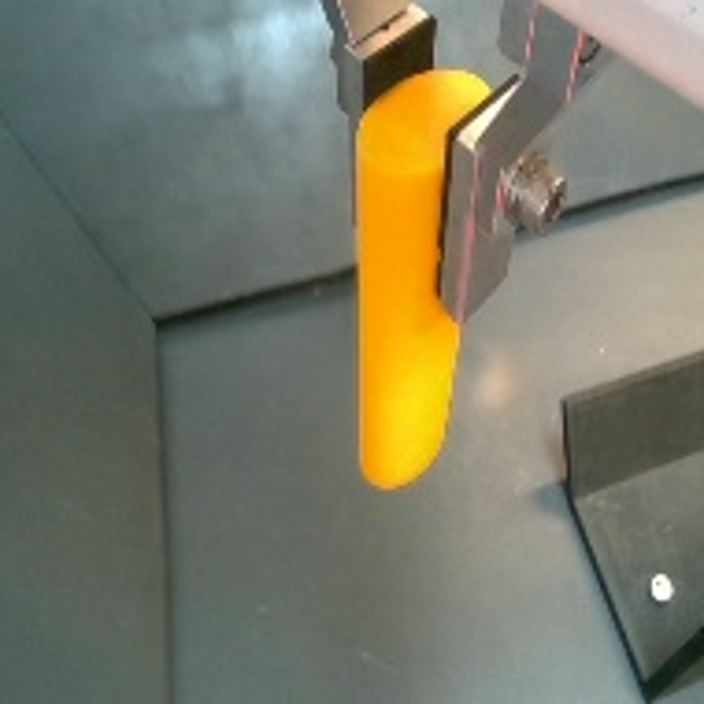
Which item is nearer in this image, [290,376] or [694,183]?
[290,376]

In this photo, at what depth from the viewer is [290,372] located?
0.345 meters

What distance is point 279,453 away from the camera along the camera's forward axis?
12.62 inches

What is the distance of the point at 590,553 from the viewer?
0.282 m

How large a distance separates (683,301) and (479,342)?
0.446 ft

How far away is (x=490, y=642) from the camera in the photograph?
269 millimetres

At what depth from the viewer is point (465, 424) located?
1.063ft

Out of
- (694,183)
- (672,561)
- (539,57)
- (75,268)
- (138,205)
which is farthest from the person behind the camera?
(694,183)

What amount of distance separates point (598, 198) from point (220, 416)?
27.4 cm

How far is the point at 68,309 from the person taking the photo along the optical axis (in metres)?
0.309

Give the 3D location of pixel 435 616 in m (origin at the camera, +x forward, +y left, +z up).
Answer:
(0.276, -0.040, -0.096)

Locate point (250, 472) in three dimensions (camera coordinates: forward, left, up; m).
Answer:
(0.316, 0.054, -0.049)

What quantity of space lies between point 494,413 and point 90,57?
275 mm

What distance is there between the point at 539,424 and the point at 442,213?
22.0 cm

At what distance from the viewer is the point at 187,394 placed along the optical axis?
1.117 ft

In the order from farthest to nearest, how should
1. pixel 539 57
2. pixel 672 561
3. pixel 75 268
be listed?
pixel 75 268 → pixel 672 561 → pixel 539 57

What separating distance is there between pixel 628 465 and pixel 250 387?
211 mm

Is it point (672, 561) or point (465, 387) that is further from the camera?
point (465, 387)

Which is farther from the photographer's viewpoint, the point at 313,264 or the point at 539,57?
the point at 313,264

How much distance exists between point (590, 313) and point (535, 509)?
4.46 inches

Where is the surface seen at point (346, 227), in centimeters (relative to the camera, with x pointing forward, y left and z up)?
(36.7, 0.3, 5.8)

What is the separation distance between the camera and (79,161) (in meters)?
0.343

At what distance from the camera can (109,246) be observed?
13.73 inches
